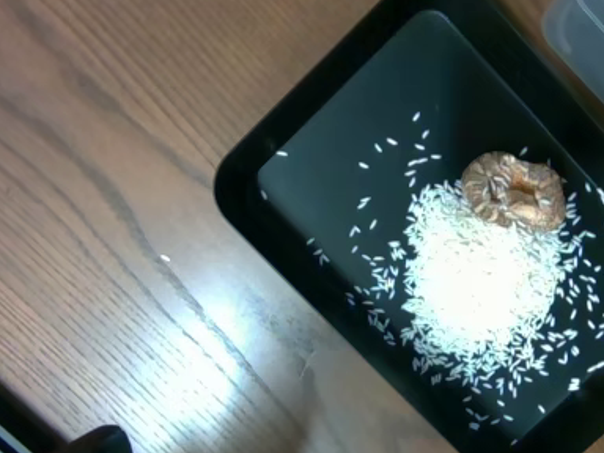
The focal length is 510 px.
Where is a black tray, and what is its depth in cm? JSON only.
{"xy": [436, 62], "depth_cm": 31.1}
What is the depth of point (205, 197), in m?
0.33
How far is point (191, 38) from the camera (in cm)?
31.2
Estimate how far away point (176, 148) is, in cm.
32.1
